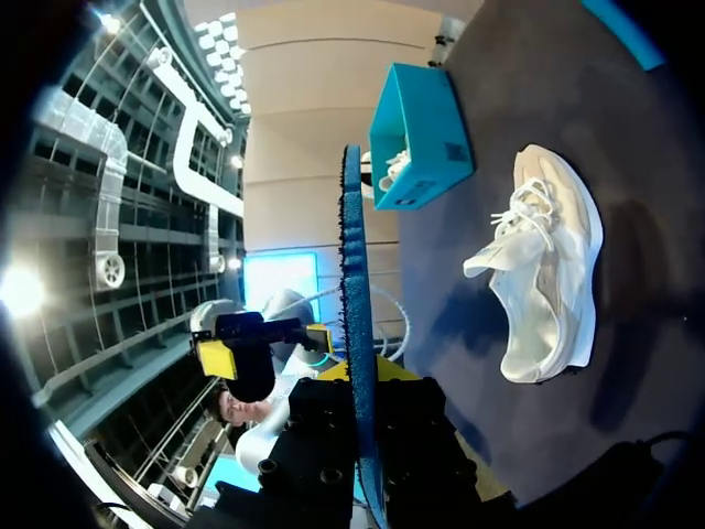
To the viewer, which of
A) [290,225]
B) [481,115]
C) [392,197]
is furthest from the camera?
[290,225]

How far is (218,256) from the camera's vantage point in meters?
5.15

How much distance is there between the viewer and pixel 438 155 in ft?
1.29

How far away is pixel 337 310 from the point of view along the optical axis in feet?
6.63

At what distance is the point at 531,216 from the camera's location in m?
0.19

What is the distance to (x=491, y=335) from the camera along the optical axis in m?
0.40

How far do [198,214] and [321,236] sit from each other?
492.8cm

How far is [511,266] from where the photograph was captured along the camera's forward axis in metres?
0.16

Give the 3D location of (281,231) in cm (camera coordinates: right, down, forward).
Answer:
(-77.6, -35.1, 196.2)

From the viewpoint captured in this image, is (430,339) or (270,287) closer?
(430,339)

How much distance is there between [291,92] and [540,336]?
8.199ft

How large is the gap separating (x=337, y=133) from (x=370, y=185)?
0.75 meters

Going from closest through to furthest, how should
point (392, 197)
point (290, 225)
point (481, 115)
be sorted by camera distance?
point (481, 115), point (392, 197), point (290, 225)

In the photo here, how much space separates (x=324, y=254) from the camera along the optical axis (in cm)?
202.3

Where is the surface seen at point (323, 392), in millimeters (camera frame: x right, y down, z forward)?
(-15, 40, 68)

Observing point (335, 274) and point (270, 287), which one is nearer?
point (270, 287)

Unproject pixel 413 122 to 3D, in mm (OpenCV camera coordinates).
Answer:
(89, -291, 383)

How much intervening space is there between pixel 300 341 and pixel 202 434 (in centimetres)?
621.4

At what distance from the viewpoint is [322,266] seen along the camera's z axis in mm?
2011

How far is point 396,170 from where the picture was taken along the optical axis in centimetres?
58.1

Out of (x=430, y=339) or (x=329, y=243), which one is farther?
(x=329, y=243)

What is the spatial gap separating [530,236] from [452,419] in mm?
588

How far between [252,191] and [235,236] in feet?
15.07
